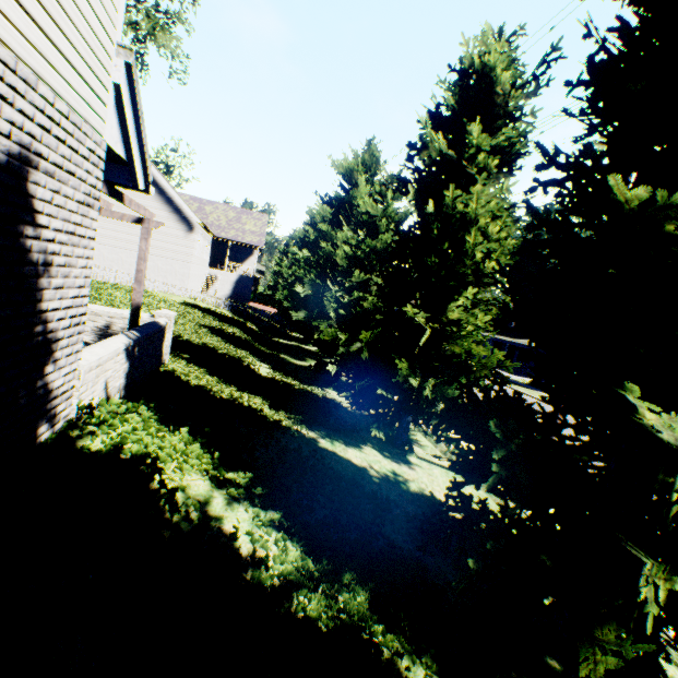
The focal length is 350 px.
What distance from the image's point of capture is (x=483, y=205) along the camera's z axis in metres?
8.15

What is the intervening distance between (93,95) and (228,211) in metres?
40.8

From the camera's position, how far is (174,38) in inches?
674

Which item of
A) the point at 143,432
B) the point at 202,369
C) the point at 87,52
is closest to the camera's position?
the point at 87,52

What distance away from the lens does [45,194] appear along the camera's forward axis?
319cm

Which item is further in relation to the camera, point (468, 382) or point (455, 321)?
point (455, 321)

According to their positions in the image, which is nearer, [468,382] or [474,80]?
[468,382]

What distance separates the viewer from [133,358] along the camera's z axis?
257 inches

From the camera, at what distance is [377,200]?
1462cm

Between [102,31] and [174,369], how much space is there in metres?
7.87

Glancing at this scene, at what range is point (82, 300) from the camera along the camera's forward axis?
167 inches

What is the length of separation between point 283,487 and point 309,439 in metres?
2.94

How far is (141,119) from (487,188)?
22.4 feet

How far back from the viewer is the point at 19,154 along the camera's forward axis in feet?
9.12

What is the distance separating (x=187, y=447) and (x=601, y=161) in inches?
265

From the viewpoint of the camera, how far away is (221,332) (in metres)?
18.2

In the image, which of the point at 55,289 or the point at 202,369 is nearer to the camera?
the point at 55,289

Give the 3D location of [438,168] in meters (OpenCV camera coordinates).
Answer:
(2.35, -4.02, 8.30)

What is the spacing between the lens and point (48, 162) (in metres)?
3.16

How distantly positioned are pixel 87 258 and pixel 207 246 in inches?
1347

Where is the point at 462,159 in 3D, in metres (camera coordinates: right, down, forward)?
(2.89, -4.18, 8.21)

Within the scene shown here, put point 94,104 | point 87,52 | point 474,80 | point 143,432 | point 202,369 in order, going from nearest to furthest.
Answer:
1. point 87,52
2. point 94,104
3. point 143,432
4. point 474,80
5. point 202,369

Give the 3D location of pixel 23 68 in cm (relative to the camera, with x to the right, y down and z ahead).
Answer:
(-241, -206, 267)
